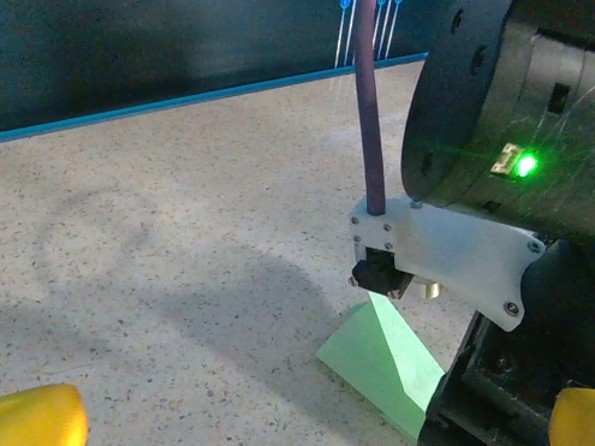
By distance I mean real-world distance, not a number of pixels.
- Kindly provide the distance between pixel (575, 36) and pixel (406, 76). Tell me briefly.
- Measured point to point, pixel (575, 36) and pixel (406, 76) are 67.1cm apart.
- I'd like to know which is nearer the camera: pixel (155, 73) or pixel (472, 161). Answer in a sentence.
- Of pixel (155, 73) and pixel (472, 161), nearest the camera position is pixel (472, 161).
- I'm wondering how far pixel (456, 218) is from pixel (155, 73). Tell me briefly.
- The Euclidean distance from pixel (155, 73) to pixel (456, 218) measures 48.2cm.
